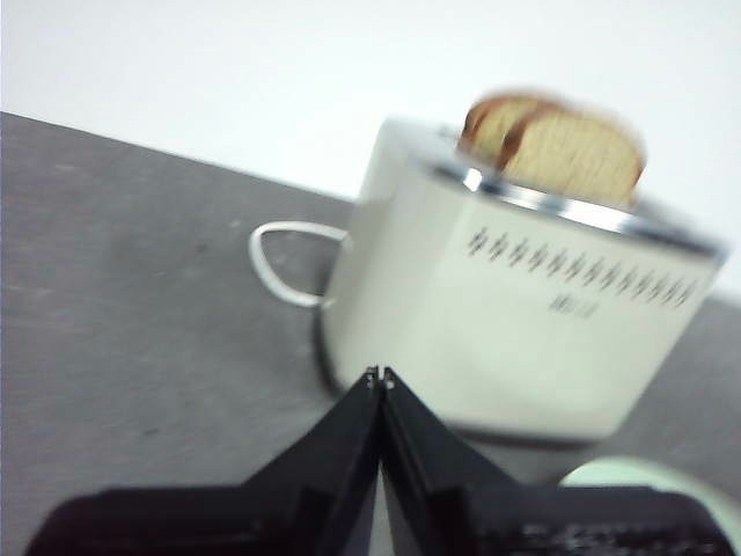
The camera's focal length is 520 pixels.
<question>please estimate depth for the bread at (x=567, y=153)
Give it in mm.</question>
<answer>I'd estimate 385 millimetres.</answer>
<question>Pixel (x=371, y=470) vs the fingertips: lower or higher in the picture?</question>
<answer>Pixel (x=371, y=470) is lower in the picture.</answer>
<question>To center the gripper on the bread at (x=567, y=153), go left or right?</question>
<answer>Pretty sure it's right.</answer>
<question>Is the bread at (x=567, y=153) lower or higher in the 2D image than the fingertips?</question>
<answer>The bread at (x=567, y=153) is higher in the 2D image.</answer>
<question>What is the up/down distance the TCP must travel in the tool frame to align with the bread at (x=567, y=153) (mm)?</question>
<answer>Just 22 millimetres up.</answer>
